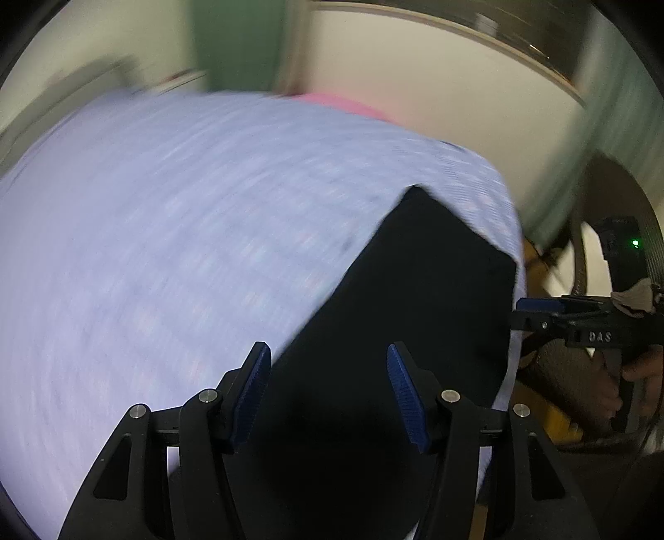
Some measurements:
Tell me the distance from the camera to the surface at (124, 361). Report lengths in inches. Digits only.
8.2
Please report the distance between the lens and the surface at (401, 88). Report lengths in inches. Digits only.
39.9
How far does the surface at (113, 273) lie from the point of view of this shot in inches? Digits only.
10.3
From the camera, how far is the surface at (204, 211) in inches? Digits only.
13.0
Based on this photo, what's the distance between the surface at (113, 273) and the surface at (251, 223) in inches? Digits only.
8.5
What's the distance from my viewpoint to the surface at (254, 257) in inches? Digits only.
11.6
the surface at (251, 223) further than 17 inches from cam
nope
